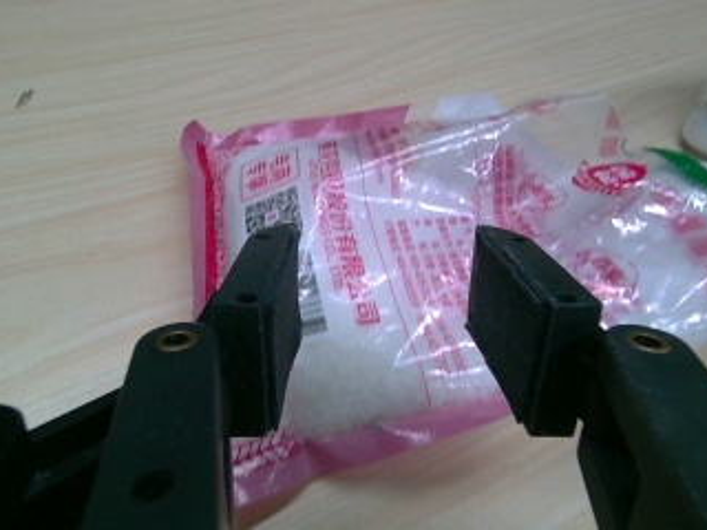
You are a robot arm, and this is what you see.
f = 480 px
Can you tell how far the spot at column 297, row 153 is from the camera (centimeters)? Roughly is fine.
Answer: approximately 19 cm
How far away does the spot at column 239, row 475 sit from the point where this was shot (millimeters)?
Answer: approximately 133 mm
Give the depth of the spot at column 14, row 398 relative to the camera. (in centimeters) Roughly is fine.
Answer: approximately 15 cm
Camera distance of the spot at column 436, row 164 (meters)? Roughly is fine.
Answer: approximately 0.18 m
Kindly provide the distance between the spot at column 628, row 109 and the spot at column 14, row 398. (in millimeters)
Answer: approximately 333 mm
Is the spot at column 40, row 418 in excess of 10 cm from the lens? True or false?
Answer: true
